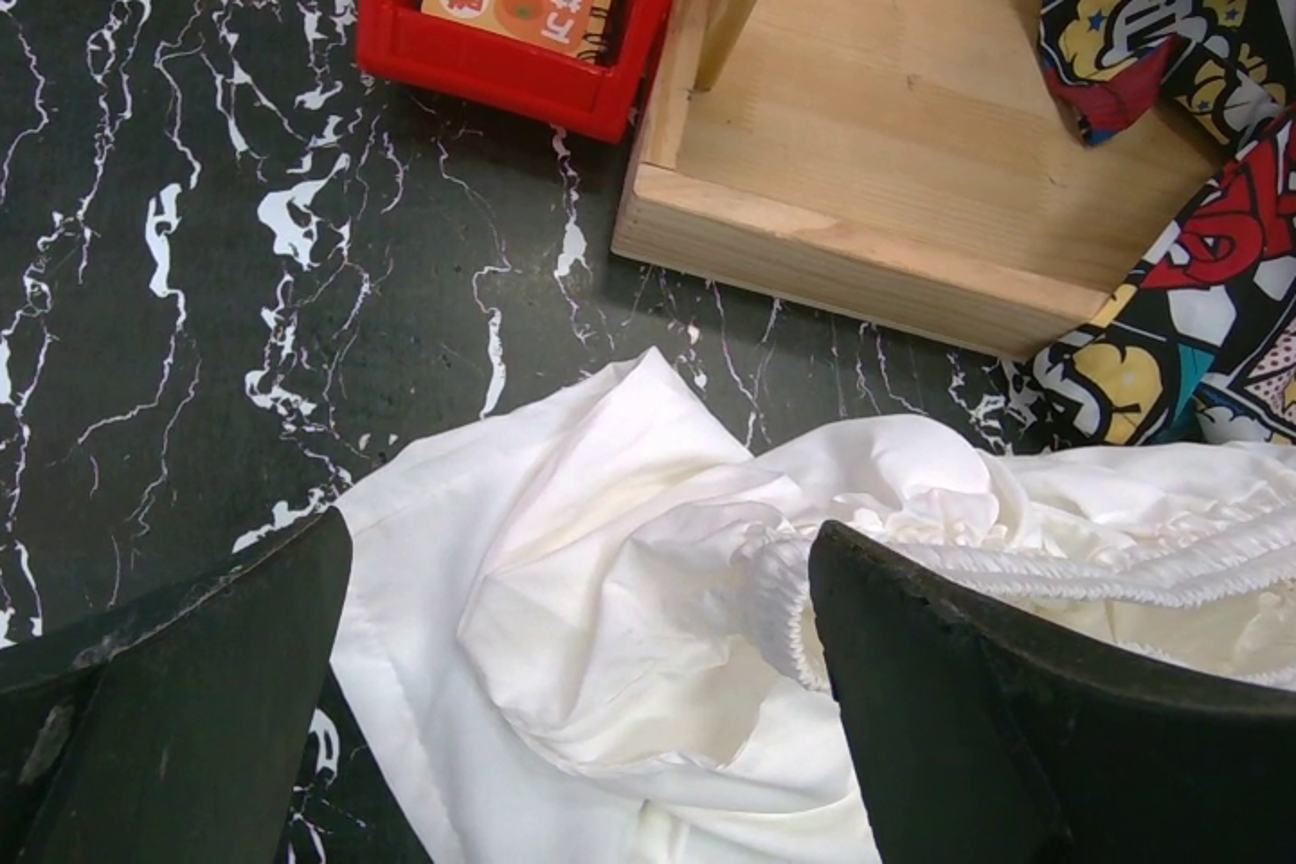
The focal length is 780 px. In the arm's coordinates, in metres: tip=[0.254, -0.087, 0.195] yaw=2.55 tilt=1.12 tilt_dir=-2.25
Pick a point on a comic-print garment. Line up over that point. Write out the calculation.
Comic-print garment: pixel (1217, 355)
Going straight down, the gripper lands at: (516, 576)
Offset right in the picture ≈ 0.297 m
Offset up in the picture ≈ 0.094 m
Picture right, in the arm's axes = (cos(yaw), sin(yaw)) = (cos(2.55), sin(2.55)) = (-0.830, 0.558)
Picture up, in the arm's axes = (-sin(yaw), cos(yaw)) = (-0.558, -0.830)
Move = offset right × picture right + offset up × picture up = 0.297 × (-0.830, 0.558) + 0.094 × (-0.558, -0.830) = (-0.299, 0.088) m
Target = tip + move = (0.254, -0.087) + (-0.299, 0.088) = (-0.045, 0.001) m
Length of the move = √((-0.299)² + 0.088²) = 0.312 m
Already lined up (within 0.02 m)? 0.312 ≥ 0.02, so no
